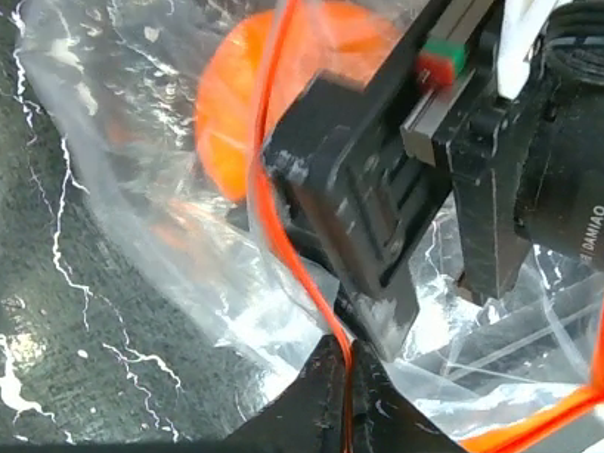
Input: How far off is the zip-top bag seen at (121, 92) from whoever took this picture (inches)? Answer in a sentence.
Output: In camera coordinates, the zip-top bag seen at (121, 92) has a depth of 8.7 in.
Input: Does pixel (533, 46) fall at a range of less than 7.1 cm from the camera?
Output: No.
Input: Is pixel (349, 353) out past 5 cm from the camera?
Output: Yes.
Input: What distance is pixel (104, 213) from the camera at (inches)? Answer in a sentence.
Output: The distance between the lens and pixel (104, 213) is 9.2 in.
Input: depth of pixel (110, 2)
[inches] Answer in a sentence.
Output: The distance from the camera to pixel (110, 2) is 8.3 in.
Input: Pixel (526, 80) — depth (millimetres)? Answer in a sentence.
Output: The z-distance from the camera to pixel (526, 80) is 110 mm.
